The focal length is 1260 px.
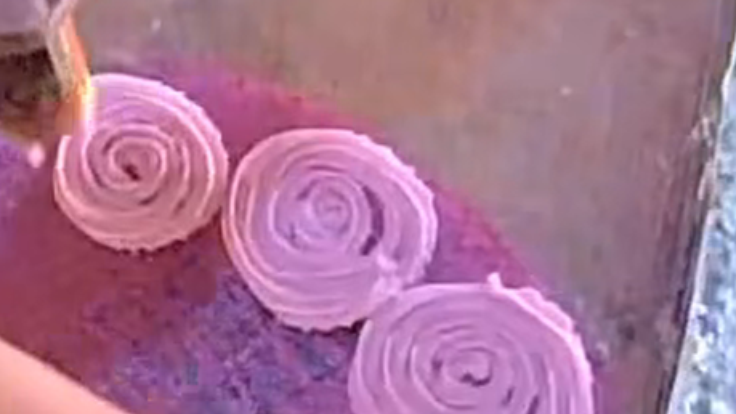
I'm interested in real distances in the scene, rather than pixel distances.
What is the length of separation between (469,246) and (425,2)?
0.357 ft

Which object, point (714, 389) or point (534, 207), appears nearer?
point (534, 207)

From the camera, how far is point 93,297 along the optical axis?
18.50 inches

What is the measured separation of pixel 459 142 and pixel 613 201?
63 mm

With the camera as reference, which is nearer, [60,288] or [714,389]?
[60,288]

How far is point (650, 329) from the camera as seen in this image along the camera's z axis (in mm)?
463

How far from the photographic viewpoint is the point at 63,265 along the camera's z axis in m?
0.47

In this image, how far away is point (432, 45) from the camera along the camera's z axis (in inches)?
20.06

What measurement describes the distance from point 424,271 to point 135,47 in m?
0.15

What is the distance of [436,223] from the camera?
0.47 m

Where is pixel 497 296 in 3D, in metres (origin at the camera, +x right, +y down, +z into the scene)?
(0.047, 0.033, 0.462)

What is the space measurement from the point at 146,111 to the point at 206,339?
9.4cm

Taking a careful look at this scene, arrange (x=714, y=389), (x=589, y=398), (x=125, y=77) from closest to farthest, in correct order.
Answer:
(x=589, y=398)
(x=125, y=77)
(x=714, y=389)

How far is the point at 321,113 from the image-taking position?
1.628ft

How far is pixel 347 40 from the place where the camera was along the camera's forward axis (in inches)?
20.01

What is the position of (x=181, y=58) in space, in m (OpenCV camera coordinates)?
(-0.074, -0.059, 0.500)

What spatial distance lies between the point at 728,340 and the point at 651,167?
1.01m

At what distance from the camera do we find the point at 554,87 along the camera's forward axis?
50.3 centimetres

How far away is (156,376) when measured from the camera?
1.502 feet

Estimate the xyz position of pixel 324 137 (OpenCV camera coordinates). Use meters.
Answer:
(-0.017, -0.027, 0.481)

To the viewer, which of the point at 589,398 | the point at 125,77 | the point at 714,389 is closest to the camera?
the point at 589,398

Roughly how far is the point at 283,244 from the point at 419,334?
6.1 cm

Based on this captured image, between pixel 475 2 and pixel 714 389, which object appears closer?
pixel 475 2
